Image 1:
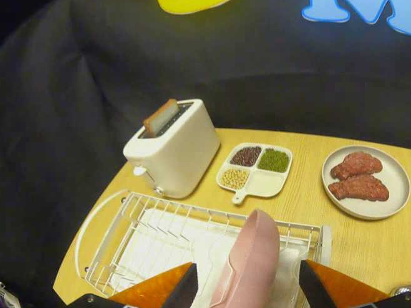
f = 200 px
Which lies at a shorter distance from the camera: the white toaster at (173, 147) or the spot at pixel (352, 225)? The spot at pixel (352, 225).
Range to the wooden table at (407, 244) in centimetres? 18.5 centimeters.
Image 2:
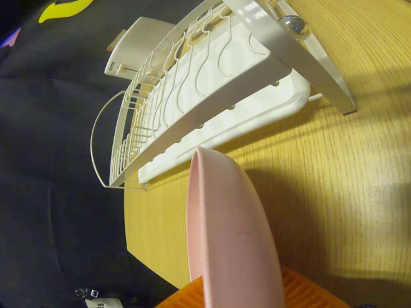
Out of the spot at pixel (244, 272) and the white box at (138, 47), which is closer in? The spot at pixel (244, 272).
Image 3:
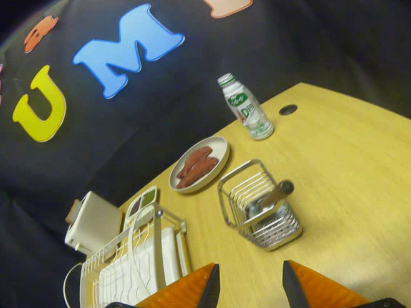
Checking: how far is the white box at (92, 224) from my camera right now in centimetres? 53.6 centimeters.
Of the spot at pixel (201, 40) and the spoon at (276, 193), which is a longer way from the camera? The spot at pixel (201, 40).
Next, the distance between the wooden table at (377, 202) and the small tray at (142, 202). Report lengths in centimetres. 63.4 centimeters.
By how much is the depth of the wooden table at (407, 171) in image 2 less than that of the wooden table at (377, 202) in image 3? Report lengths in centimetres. 11.0 centimeters.
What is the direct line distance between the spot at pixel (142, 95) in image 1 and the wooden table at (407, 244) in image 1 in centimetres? 96.6 centimeters.
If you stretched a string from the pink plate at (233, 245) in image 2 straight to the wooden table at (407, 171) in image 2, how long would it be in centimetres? 10.2 centimeters.
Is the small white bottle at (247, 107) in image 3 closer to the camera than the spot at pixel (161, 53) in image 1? Yep.
